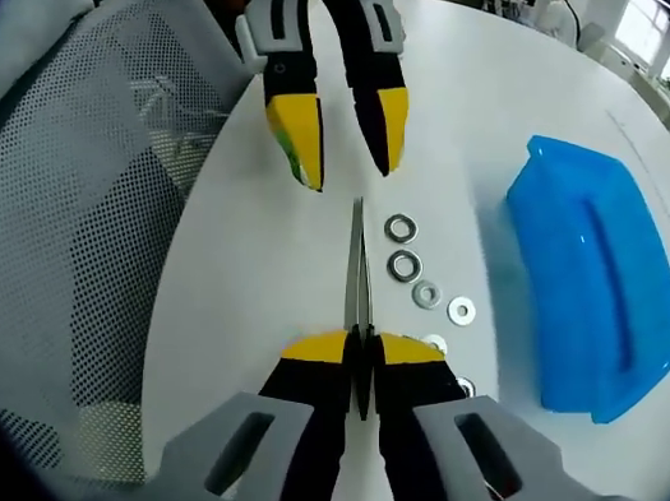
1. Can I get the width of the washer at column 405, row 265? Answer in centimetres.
2.0 centimetres or so.
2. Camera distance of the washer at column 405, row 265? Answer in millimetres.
The washer at column 405, row 265 sits about 147 millimetres away.
